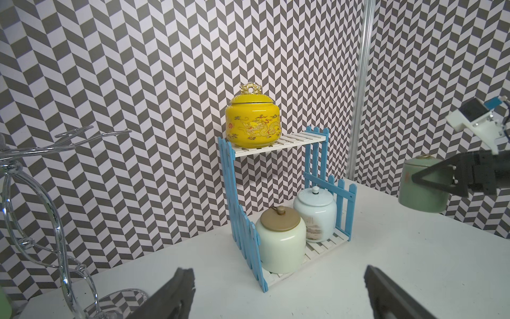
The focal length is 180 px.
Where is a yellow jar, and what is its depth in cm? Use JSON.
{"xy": [252, 114], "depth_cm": 37.3}
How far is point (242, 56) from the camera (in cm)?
53.2
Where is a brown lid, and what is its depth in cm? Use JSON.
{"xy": [280, 218], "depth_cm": 42.7}
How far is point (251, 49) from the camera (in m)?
0.541
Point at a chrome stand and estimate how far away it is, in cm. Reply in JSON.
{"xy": [140, 297], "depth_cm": 37.8}
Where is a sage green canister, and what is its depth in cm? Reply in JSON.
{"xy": [424, 198], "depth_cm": 34.3}
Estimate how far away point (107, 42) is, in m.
0.379
